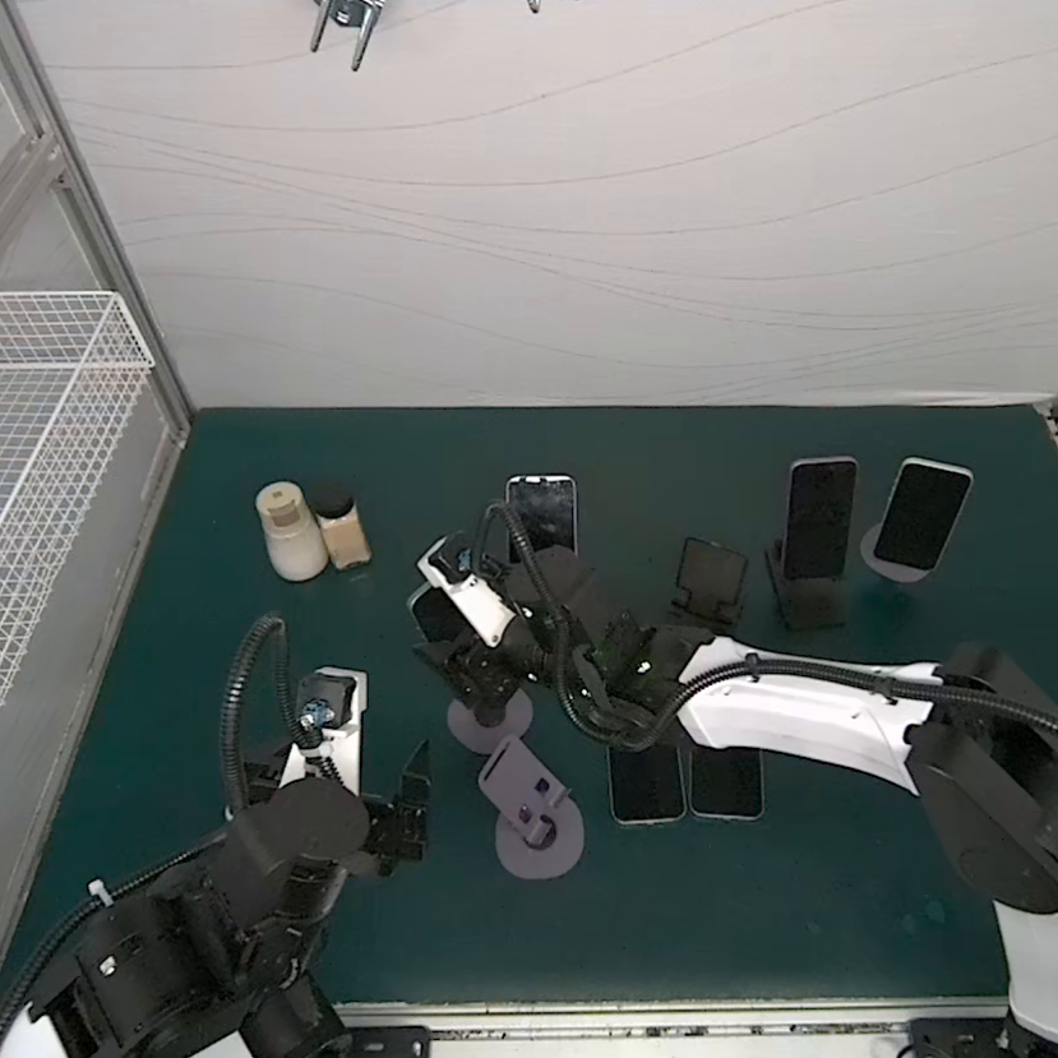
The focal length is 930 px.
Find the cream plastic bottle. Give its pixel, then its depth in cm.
(298, 553), 105.3 cm
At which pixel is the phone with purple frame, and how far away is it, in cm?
(812, 481), 97.4 cm
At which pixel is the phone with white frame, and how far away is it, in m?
(923, 512), 0.964 m
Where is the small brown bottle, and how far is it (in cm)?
(340, 517), 101.5 cm
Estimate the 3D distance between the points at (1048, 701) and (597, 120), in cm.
68.9
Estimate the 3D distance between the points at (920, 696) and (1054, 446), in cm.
84.0
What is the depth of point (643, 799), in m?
0.885
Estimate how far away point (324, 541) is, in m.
1.047
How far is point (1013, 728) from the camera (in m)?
0.542
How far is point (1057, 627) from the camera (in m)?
1.046
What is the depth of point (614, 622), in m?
0.686
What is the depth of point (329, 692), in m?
0.601
